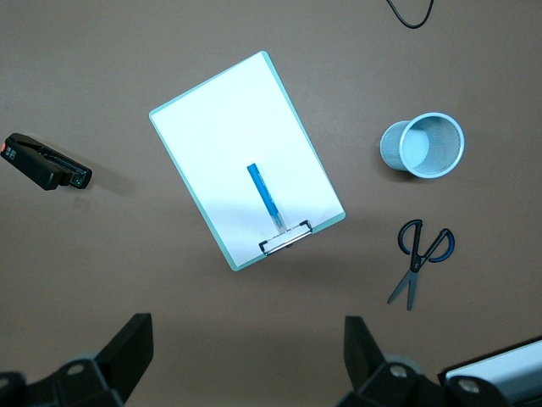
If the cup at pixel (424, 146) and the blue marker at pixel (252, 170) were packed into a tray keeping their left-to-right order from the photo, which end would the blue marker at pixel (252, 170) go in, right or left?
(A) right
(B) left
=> B
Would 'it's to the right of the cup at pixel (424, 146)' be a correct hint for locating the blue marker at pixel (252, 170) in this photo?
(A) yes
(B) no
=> B
